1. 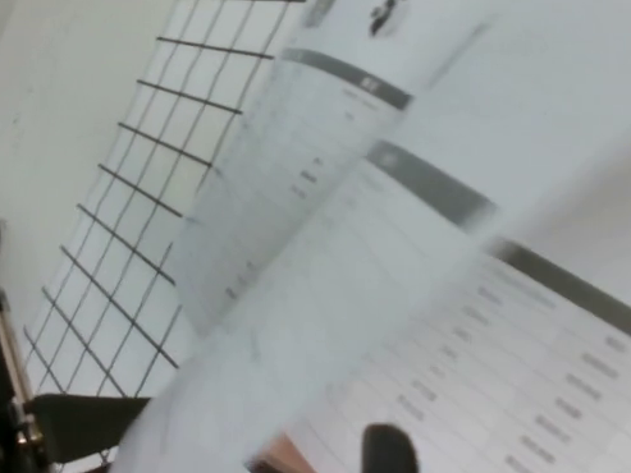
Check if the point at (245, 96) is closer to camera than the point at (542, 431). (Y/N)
N
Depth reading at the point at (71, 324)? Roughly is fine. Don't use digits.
Six hundred sixteen millimetres
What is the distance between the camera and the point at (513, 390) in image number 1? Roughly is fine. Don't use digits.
Two hundred seventy-four millimetres
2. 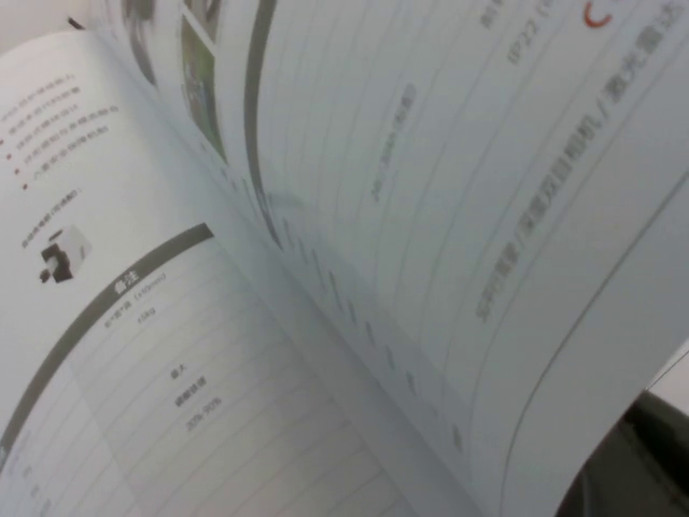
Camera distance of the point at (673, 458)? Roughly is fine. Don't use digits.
Eighty-five millimetres
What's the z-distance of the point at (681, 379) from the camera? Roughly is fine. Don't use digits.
One hundred seventy-seven millimetres
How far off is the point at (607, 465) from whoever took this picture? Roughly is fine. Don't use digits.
Eighty-three millimetres
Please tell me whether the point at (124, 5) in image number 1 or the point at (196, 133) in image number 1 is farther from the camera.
The point at (124, 5) in image number 1
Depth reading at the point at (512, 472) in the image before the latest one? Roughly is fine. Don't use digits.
Two hundred sixty-three millimetres
